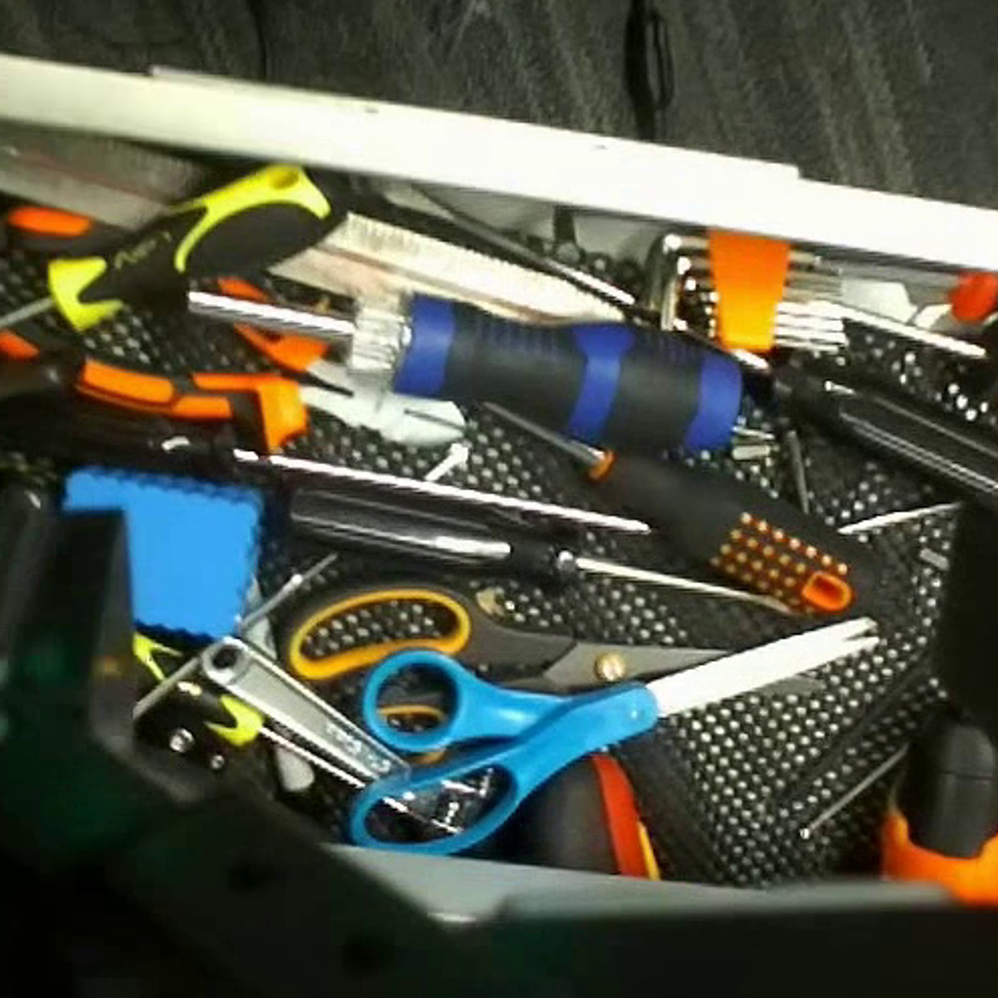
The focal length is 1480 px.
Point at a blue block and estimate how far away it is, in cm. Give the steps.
Position in the image: (180, 551)
Edges: (148, 623), (170, 480)
Span in the image = √((170 − 148)² + (623 − 480)²) = 145 px
Actual span ≈ 5.2 cm
Depth = focal length × actual span ÷ span in the image = 1480 × 5.2 ÷ 145 = 53.1 cm
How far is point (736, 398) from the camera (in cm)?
53.4
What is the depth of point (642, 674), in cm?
57.0
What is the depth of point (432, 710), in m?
0.559
